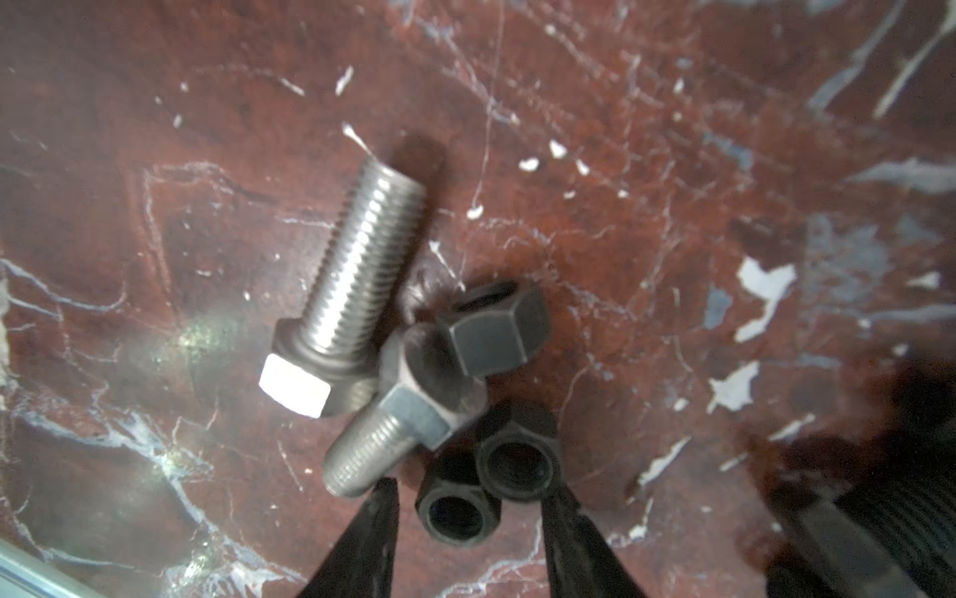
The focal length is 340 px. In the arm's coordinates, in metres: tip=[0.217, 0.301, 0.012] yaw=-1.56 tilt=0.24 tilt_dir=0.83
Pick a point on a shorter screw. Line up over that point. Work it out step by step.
Shorter screw: pixel (372, 450)
Spot straight below the gripper: (469, 491)
Gap right in the image ≈ -0.019 m
Gap up in the image ≈ 0.025 m
Image right, in the arm's axes = (cos(yaw), sin(yaw)) = (cos(-1.56), sin(-1.56)) = (0.011, -1.000)
Image up, in the arm's axes = (-sin(yaw), cos(yaw)) = (1.000, 0.011)
Move = gap right * image right + gap up * image up = -0.019 * (0.011, -1.000) + 0.025 * (1.000, 0.011) = (0.025, 0.019) m
New position = tip + move = (0.217, 0.301) + (0.025, 0.019) = (0.242, 0.320) m
Length of the move = sqrt(0.025^2 + 0.019^2) = 0.031 m
Lined up before moving (within 0.02 m)? 0.031 >= 0.02, so no
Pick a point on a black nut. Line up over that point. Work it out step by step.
Black nut: pixel (454, 510)
Spot straight below the gripper: (469, 491)
Gap right in the image ≈ -0.004 m
Gap up in the image ≈ -0.003 m
Image right, in the arm's axes = (cos(yaw), sin(yaw)) = (cos(-1.56), sin(-1.56)) = (0.011, -1.000)
Image up, in the arm's axes = (-sin(yaw), cos(yaw)) = (1.000, 0.011)
Move = gap right * image right + gap up * image up = -0.004 * (0.011, -1.000) + (-0.003) * (1.000, 0.011) = (-0.003, 0.004) m
New position = tip + move = (0.217, 0.301) + (-0.003, 0.004) = (0.214, 0.305) m
Length of the move = sqrt((-0.003)^2 + 0.004^2) = 0.005 m
Lined up before moving (within 0.02 m)? 0.005 < 0.02, so yes
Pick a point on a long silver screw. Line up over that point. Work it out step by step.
Long silver screw: pixel (362, 259)
Spot straight below the gripper: (469, 491)
Gap right in the image ≈ -0.020 m
Gap up in the image ≈ 0.063 m
Image right, in the arm's axes = (cos(yaw), sin(yaw)) = (cos(-1.56), sin(-1.56)) = (0.011, -1.000)
Image up, in the arm's axes = (-sin(yaw), cos(yaw)) = (1.000, 0.011)
Move = gap right * image right + gap up * image up = -0.020 * (0.011, -1.000) + 0.063 * (1.000, 0.011) = (0.063, 0.021) m
New position = tip + move = (0.217, 0.301) + (0.063, 0.021) = (0.280, 0.322) m
Length of the move = sqrt(0.063^2 + 0.021^2) = 0.066 m
Lined up before moving (within 0.02 m)? 0.066 >= 0.02, so no
